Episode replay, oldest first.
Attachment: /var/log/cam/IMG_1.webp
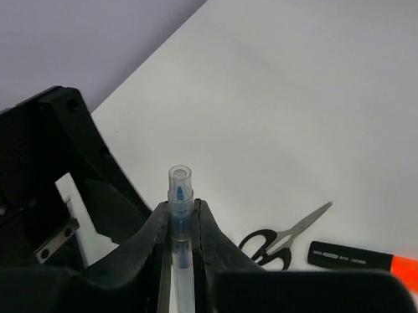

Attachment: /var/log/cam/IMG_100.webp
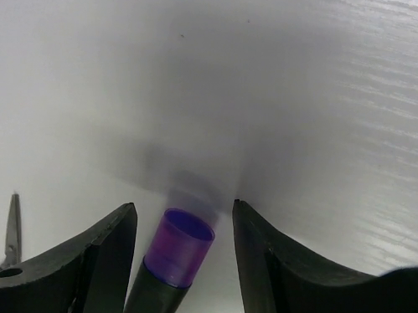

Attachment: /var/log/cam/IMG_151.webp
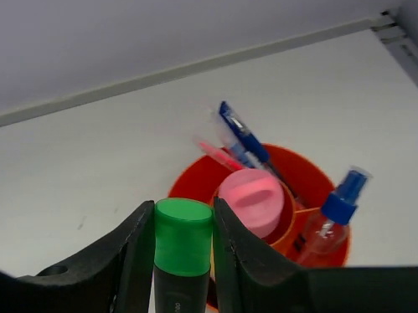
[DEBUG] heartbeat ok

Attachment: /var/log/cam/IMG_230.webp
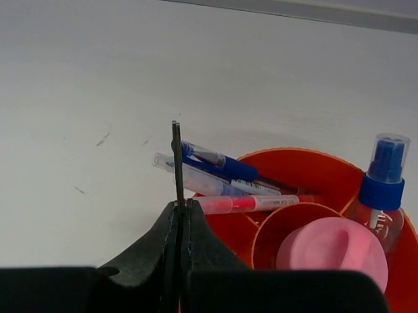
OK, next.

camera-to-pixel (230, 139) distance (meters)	0.331
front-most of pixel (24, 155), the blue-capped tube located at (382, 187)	blue-capped tube located at (382, 187)
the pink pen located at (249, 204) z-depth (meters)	0.187
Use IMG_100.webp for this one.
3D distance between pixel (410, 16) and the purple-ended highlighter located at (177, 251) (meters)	0.125
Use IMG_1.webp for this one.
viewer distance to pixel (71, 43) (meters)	0.596
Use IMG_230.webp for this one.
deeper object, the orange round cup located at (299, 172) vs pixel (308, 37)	pixel (308, 37)
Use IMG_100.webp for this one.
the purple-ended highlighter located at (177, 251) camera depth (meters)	0.148
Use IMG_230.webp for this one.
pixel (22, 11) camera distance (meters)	0.393
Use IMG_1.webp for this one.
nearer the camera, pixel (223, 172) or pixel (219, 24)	pixel (223, 172)
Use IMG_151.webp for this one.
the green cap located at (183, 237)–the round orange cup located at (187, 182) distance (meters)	0.159
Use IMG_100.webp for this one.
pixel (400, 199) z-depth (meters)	0.130
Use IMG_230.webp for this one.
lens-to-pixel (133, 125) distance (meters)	0.335
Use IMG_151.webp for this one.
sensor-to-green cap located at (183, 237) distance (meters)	0.137
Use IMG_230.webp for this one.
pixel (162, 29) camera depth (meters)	0.384
